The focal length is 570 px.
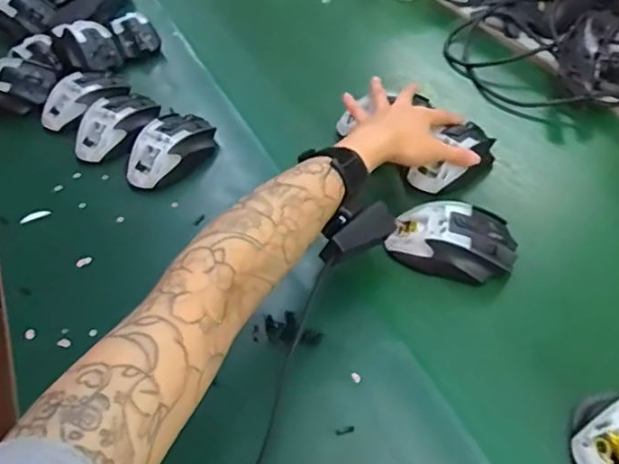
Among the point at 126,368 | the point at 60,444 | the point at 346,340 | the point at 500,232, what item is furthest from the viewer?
the point at 500,232

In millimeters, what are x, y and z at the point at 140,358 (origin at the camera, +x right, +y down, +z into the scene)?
(-88, 65, 302)

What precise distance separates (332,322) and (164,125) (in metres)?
0.304

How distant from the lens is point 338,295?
51.5 cm

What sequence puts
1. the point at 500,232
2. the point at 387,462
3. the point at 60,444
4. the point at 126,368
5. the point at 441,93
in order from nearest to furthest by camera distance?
1. the point at 60,444
2. the point at 126,368
3. the point at 387,462
4. the point at 500,232
5. the point at 441,93

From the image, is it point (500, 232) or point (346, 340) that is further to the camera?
point (500, 232)

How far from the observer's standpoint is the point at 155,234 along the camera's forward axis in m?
0.584

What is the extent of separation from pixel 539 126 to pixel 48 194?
1.921 ft

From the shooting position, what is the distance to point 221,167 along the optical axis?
664 mm

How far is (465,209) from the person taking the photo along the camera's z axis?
1.789 feet

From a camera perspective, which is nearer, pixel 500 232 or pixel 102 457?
pixel 102 457

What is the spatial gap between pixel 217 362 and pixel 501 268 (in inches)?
11.65

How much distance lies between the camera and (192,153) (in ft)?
2.079

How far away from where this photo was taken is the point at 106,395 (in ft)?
0.923

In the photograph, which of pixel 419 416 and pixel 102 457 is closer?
pixel 102 457

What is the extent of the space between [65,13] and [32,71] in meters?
0.195

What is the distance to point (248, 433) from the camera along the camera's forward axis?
1.430 ft

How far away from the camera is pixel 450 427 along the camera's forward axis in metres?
0.446

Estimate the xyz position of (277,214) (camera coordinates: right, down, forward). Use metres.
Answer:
(-0.023, -0.013, 0.407)

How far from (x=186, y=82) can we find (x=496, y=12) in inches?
18.13

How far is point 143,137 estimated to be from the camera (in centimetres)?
63.1

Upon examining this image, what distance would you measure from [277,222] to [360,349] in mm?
147

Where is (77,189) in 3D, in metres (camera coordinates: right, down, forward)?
(-0.261, -0.049, 0.633)
